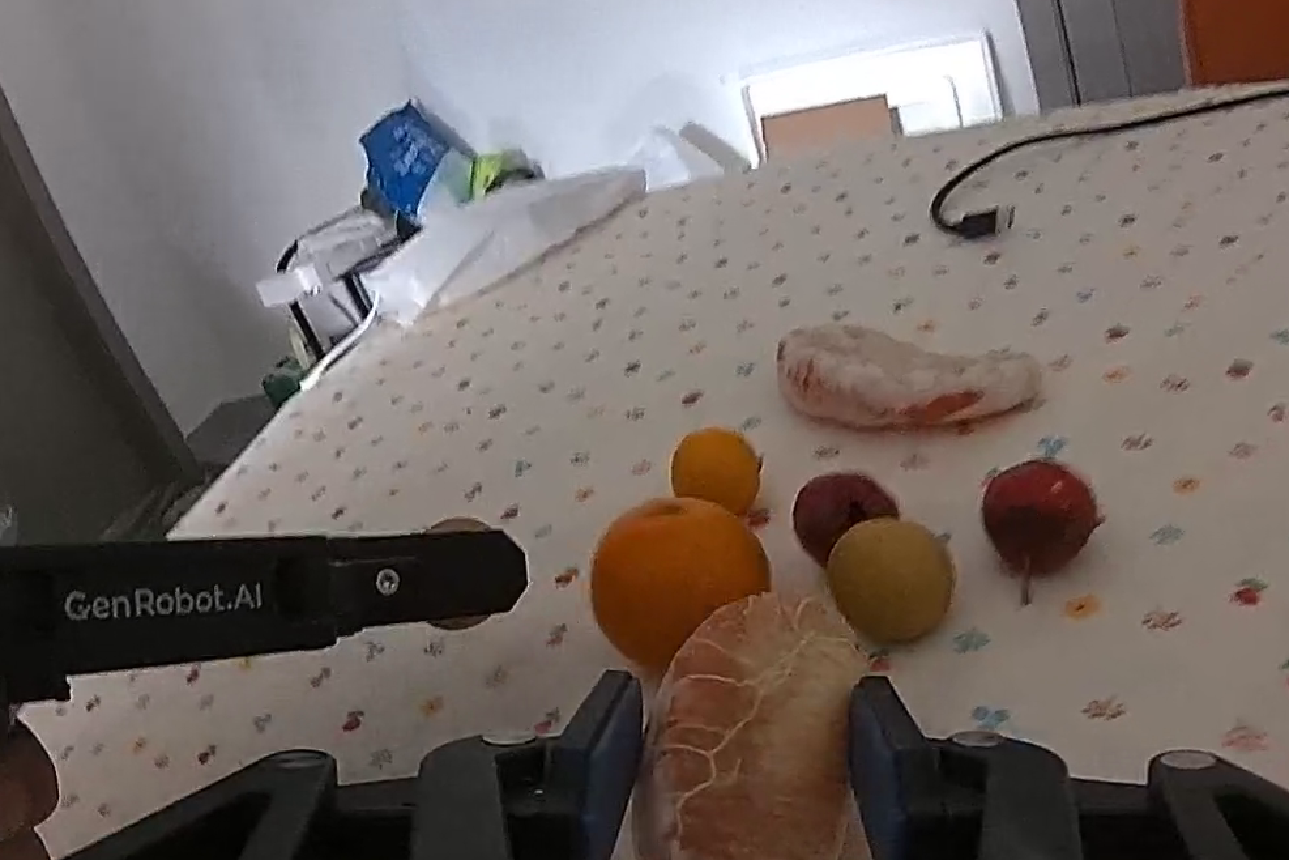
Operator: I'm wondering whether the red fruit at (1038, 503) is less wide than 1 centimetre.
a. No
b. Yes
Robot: a. No
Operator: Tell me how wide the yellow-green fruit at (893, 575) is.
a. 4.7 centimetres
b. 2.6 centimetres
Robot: b. 2.6 centimetres
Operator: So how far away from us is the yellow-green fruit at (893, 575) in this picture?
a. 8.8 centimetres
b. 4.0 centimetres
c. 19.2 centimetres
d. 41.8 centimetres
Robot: c. 19.2 centimetres
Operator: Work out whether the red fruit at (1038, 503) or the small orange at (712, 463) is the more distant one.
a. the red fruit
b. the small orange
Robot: b. the small orange
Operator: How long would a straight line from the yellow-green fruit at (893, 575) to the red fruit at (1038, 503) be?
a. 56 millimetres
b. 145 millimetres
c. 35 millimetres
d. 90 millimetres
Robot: c. 35 millimetres
